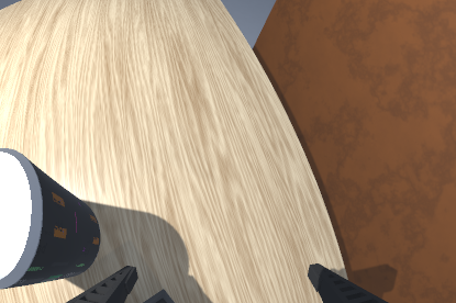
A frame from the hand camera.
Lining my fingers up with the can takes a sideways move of 9.0 cm left.
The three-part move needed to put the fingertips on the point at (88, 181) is 12.7 cm left, 4.4 cm up and 7.0 cm forward.
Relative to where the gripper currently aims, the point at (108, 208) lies 10.4 cm left and 2.1 cm up.
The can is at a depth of 6.7 cm.
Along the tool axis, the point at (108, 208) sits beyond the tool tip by 6.3 cm.
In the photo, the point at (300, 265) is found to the right of the gripper.
